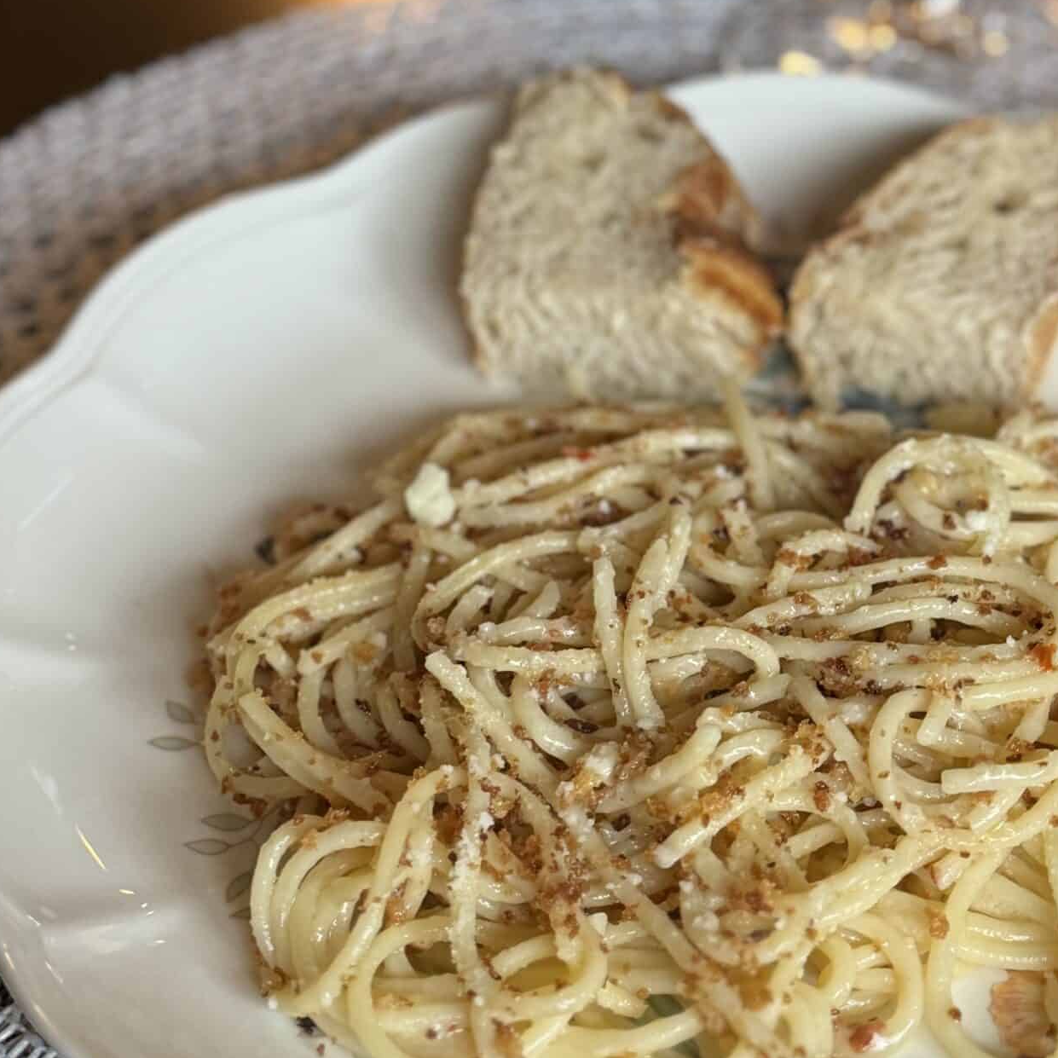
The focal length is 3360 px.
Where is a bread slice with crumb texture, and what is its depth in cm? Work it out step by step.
Location: (612, 249)
Opposite edges: (529, 87), (686, 393)
Size in the image = √((686 - 529)² + (393 - 87)²) = 344 px
True size ≈ 6.4 cm
Distance from the camera = focal length · true size / size in the image = 3360 · 6.4 / 344 = 62.5 cm
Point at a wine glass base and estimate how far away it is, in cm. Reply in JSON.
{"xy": [935, 37], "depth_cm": 73.7}
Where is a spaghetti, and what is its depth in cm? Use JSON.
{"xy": [765, 766], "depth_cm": 53.3}
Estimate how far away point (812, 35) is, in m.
0.733
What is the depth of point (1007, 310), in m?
0.612
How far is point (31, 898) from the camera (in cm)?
51.7
